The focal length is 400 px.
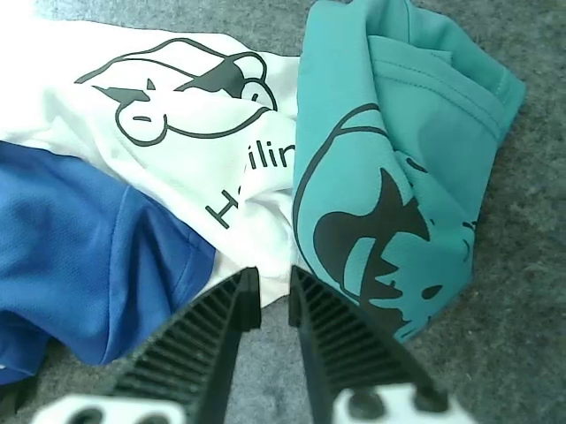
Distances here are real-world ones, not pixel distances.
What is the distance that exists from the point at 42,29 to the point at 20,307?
0.179m

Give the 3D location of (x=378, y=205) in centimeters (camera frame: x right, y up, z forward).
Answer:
(4.0, 0.3, 16.4)

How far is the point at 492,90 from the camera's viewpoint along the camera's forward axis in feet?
0.730

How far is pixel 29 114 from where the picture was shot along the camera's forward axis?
188 mm

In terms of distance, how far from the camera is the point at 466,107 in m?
0.193

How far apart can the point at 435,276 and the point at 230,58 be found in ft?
0.529

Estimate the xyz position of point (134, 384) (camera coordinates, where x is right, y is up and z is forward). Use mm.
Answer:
(-29, -34, 80)

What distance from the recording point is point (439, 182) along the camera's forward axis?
18.9 cm

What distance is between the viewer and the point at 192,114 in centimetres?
22.1

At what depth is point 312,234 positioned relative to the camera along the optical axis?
19.1cm

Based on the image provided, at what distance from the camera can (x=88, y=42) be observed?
0.247 metres

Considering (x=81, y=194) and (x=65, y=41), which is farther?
(x=65, y=41)

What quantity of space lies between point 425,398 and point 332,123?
128mm

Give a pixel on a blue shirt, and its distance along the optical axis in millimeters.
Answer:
(80, 265), 205 millimeters

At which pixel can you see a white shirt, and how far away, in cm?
(177, 132), 22.0 cm

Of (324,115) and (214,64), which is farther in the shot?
(214,64)

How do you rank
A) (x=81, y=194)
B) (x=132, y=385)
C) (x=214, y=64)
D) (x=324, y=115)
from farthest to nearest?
(x=214, y=64), (x=81, y=194), (x=324, y=115), (x=132, y=385)

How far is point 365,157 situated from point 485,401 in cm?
17.7

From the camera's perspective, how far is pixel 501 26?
0.801 ft
